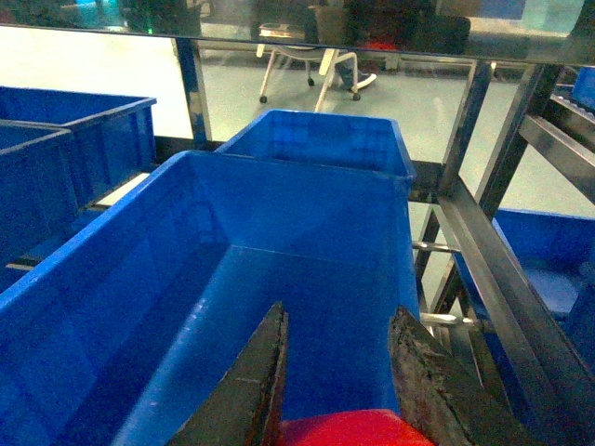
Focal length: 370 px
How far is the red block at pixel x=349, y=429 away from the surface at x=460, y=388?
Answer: 2.3 centimetres
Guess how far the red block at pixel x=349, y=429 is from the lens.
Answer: 7.2 centimetres
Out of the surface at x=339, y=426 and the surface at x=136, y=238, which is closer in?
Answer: the surface at x=339, y=426
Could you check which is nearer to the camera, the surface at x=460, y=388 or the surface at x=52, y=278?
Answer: the surface at x=460, y=388
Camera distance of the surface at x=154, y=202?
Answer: 47.2 centimetres
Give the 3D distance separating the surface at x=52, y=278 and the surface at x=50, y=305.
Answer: 2.4 centimetres
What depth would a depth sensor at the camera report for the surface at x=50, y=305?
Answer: 32.0 centimetres
